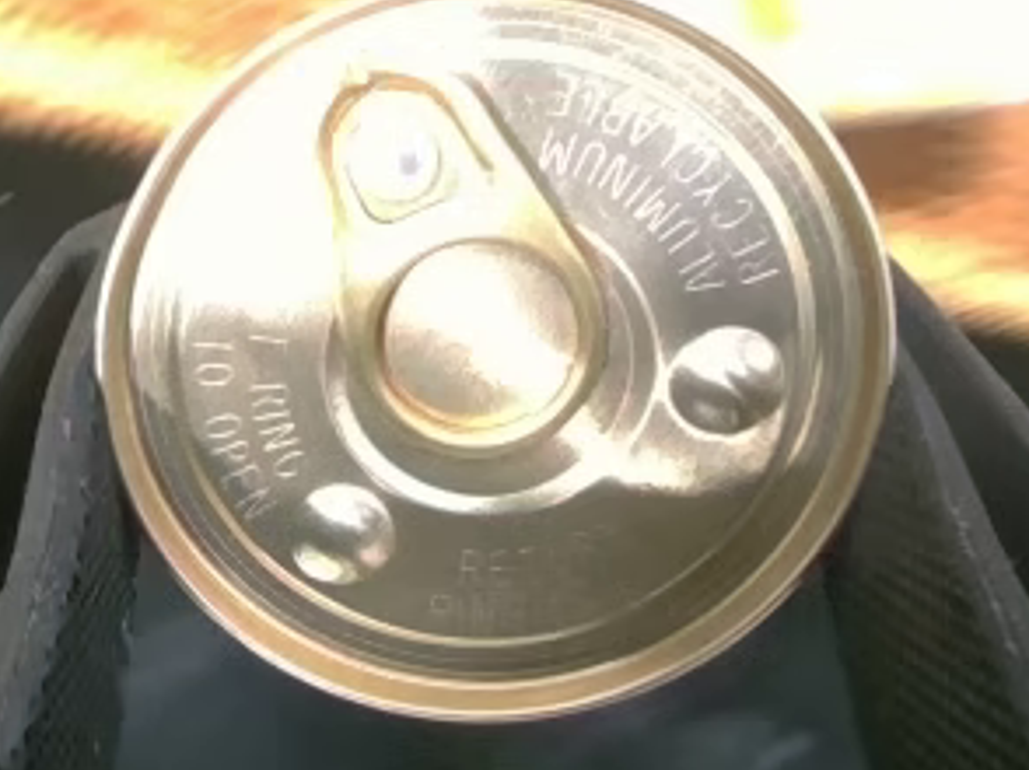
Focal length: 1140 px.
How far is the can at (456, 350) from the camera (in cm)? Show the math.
Physical size ≈ 7.0 cm
Edges: (99, 350), (890, 350)
Size in the image = 890 - 99 = 791 px
Depth = focal length * physical size / size in the image = 1140 * 7.0 / 791 = 10.1 cm
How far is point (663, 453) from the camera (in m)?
0.100
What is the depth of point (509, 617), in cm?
10.2
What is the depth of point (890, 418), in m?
0.104
